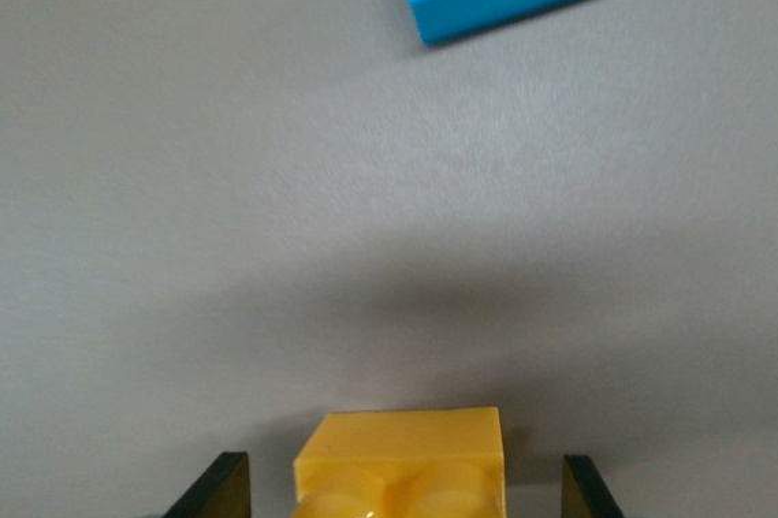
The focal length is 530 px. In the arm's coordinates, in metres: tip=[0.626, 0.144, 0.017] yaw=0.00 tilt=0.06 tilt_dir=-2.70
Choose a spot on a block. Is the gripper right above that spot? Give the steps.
Block: pixel (408, 481)
Going straight down, the gripper lands at: (408, 465)
Gap right in the image ≈ 0.002 m
Gap up in the image ≈ 0.001 m
Image right, in the arm's axes = (cos(yaw), sin(yaw)) = (cos(0.00), sin(0.00)) = (1.000, 0.000)
Image up, in the arm's axes = (-sin(yaw), cos(yaw)) = (0.000, 1.000)
Move = gap right × image right + gap up × image up = 0.002 × (1.000, 0.000) + 0.001 × (0.000, 1.000) = (0.002, 0.001) m
Goal = tip + move = (0.626, 0.144) + (0.002, 0.001) = (0.628, 0.145) m
Length of the move = √(0.002² + 0.001²) = 0.002 m
Lined up (within 0.02 m)? 0.002 < 0.02, so yes
